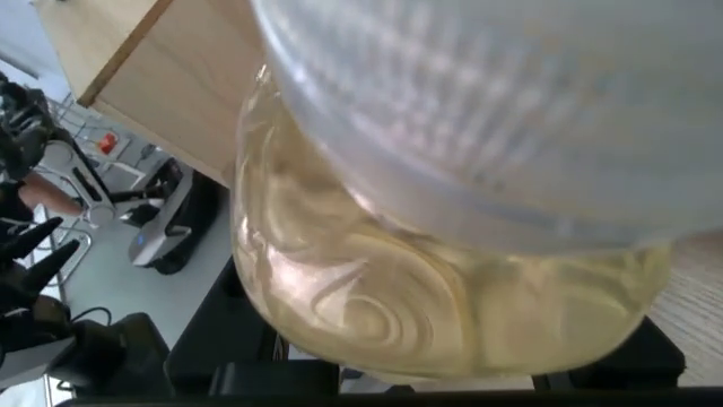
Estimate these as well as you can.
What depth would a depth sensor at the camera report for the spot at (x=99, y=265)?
86.9 in
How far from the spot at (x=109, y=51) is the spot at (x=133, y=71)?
1.7 in
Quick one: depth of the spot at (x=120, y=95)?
23.6 in
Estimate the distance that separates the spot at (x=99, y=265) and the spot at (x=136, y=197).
30.5 in
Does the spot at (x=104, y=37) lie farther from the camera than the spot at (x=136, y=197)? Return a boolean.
false
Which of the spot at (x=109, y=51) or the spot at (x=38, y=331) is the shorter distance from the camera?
the spot at (x=38, y=331)
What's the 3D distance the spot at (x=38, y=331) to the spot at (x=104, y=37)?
18.0 in
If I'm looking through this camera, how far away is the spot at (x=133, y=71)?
23.4 in
